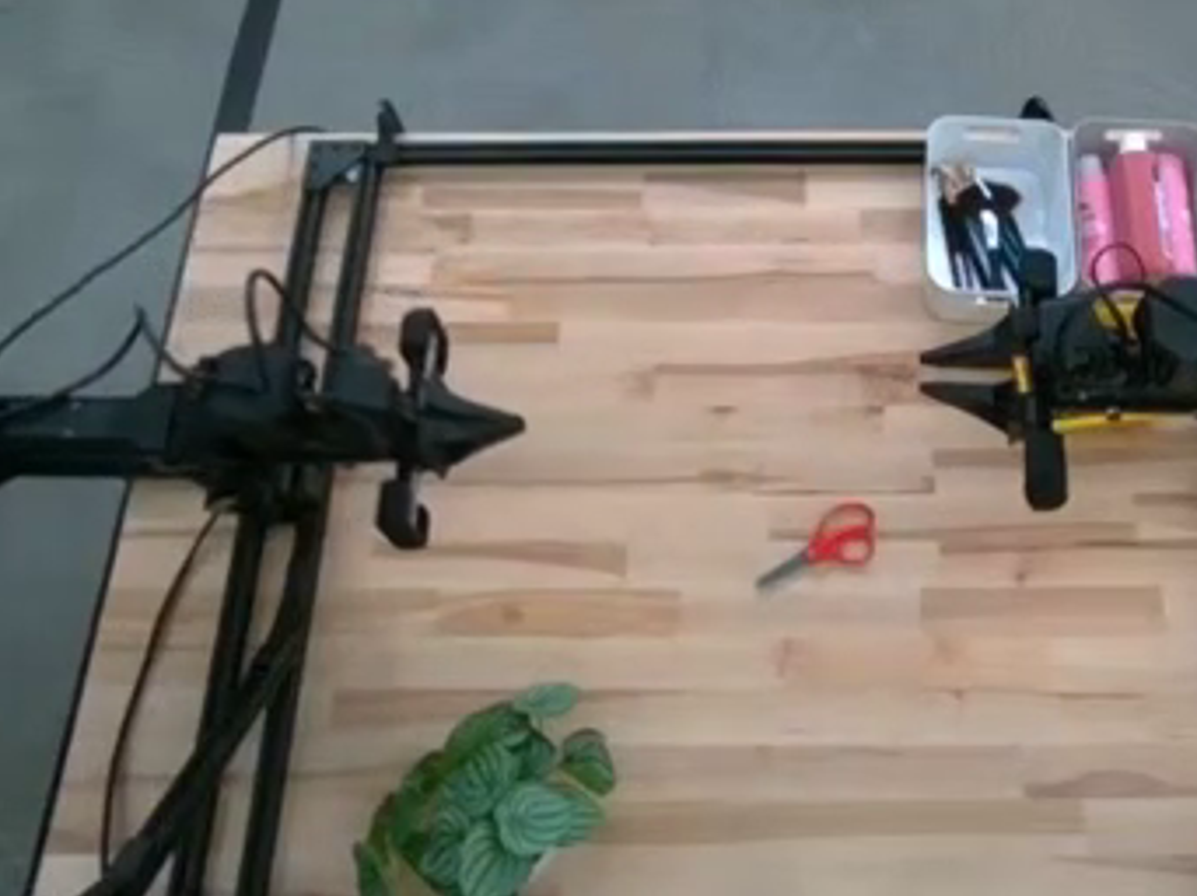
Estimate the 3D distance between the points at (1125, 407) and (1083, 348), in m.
0.085
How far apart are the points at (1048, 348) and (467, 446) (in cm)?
45.2
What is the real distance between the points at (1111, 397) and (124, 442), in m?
0.736
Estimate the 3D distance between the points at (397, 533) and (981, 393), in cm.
43.8
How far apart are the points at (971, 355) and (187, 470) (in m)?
0.603
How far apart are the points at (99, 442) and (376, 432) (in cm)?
22.4
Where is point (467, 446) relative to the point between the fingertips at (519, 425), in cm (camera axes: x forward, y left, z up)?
-0.3, 4.1, -1.6
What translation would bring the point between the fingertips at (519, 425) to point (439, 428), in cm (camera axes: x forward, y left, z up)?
-2.5, 5.7, 0.0
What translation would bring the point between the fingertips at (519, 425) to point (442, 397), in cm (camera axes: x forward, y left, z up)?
-1.2, 5.8, 2.3
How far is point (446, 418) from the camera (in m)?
0.883
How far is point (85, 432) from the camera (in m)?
0.856
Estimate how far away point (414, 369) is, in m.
0.888
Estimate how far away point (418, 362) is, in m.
0.894
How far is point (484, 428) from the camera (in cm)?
87.2
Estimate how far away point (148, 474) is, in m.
0.928
